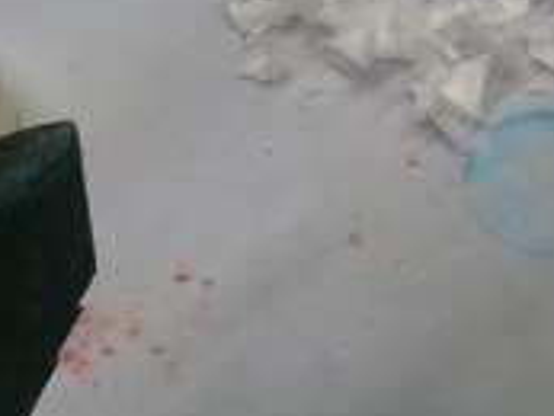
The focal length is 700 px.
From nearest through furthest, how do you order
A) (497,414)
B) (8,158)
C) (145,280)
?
(8,158) < (497,414) < (145,280)

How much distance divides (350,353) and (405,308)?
17 millimetres

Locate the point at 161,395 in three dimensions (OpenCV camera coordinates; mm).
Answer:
(-27, 43, 163)

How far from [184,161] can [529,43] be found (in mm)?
111

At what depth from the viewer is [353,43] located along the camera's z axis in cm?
22.1

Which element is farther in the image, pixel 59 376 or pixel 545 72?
pixel 545 72

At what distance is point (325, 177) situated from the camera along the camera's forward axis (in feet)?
0.633

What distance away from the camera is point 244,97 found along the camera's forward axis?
8.72 inches

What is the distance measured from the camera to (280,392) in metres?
0.156

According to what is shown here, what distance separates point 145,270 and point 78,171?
3.39 inches

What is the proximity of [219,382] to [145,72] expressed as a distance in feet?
0.402

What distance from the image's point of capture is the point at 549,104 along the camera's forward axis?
19.2 cm

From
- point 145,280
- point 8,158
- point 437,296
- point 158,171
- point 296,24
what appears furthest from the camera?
point 296,24

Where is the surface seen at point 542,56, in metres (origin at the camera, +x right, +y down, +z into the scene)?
(0.079, -0.045, 0.203)

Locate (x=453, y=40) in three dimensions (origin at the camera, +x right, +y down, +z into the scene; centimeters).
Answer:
(5.5, -5.2, 21.3)

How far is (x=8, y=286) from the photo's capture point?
82mm

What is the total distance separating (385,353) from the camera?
0.156m

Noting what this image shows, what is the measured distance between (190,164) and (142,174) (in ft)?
0.049

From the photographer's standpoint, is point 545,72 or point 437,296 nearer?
point 437,296

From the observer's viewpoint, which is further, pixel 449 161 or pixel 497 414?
pixel 449 161

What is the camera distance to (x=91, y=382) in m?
0.169

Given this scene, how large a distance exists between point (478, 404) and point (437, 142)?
0.077 meters

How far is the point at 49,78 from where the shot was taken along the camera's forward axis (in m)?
0.251
